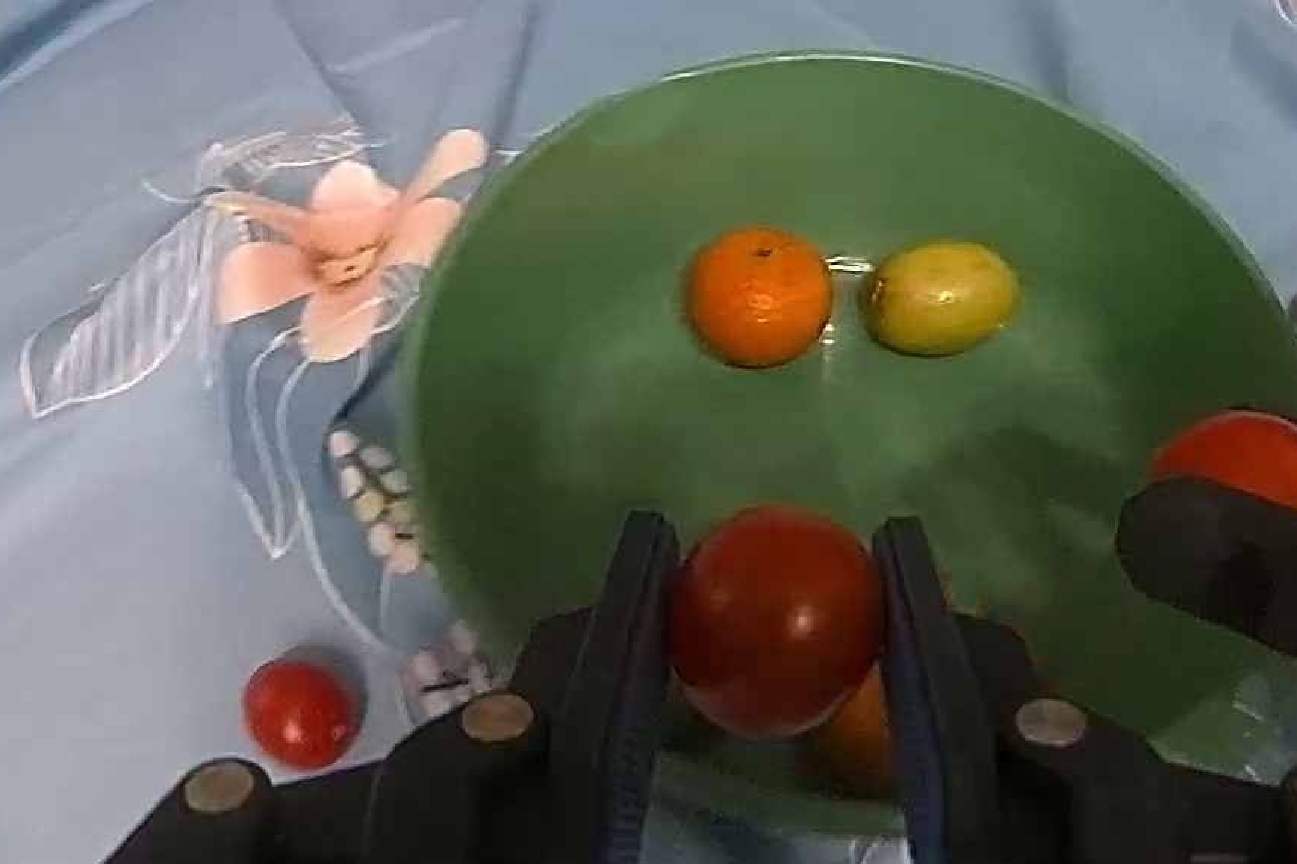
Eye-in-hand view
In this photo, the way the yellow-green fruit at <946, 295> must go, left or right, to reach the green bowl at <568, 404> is left.
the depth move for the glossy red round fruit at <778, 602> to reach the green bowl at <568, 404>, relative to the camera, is farther
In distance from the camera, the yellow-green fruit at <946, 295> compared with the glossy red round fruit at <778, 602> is farther.
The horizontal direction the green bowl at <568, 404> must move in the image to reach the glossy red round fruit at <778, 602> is right.
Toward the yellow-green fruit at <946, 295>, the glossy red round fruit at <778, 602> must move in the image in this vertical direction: up.
